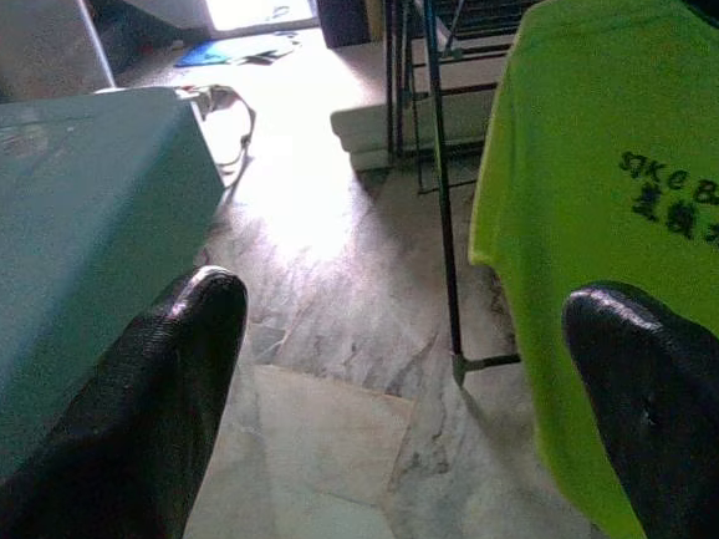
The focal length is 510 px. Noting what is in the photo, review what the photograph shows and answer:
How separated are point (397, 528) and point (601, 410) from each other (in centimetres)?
74.2

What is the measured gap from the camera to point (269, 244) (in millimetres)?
1293

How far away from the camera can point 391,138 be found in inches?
55.74

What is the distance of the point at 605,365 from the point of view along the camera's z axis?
0.281 feet

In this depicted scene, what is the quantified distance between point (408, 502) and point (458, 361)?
248mm

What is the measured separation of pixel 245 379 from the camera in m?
0.97

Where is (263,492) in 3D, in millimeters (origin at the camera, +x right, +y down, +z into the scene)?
(-153, 355, 801)

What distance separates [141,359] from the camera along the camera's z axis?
6.7 cm

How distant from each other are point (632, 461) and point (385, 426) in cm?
82.2

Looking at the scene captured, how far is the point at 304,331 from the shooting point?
3.450 feet

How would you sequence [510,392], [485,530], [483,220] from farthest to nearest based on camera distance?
[510,392] > [485,530] > [483,220]

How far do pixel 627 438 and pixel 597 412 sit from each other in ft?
0.04

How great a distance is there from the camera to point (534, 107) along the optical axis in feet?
1.27

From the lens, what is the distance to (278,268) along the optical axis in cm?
122.0

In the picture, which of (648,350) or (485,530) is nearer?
(648,350)

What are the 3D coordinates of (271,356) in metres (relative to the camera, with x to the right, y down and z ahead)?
(-0.174, 0.174, 1.007)

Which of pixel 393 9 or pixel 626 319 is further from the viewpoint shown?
pixel 393 9

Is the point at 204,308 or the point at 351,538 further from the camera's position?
the point at 351,538

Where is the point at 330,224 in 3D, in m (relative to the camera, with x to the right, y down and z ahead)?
(-0.076, -0.117, 1.330)

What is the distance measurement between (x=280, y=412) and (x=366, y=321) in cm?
26.1

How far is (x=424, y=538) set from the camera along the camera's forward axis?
722 millimetres

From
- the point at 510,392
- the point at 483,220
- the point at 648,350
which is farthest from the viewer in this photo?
the point at 510,392
